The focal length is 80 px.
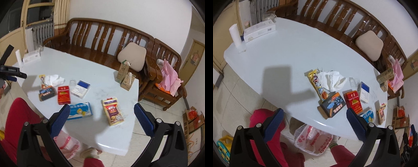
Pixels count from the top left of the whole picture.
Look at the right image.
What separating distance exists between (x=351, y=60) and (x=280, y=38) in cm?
38.6

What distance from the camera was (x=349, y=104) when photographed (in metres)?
0.26

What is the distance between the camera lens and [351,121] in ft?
0.29

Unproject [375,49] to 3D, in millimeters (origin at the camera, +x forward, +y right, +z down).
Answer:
(763, 838, -503)

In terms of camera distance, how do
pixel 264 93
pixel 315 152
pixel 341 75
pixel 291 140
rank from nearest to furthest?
pixel 264 93 < pixel 341 75 < pixel 315 152 < pixel 291 140

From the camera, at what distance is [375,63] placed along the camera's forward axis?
2.814 ft

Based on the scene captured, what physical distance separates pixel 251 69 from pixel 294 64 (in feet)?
0.57

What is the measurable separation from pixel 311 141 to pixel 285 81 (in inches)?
23.99

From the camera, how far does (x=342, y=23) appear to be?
0.84 m

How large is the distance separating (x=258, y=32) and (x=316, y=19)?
1062mm

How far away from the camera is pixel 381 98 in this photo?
13.62 inches

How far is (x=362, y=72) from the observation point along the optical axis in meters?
0.36

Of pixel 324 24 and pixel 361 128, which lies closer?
pixel 361 128

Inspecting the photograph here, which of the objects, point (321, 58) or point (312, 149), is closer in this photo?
point (321, 58)

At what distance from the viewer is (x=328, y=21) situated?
878mm

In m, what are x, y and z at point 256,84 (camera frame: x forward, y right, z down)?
(0.211, -0.194, -0.005)

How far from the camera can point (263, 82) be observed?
22.0 cm
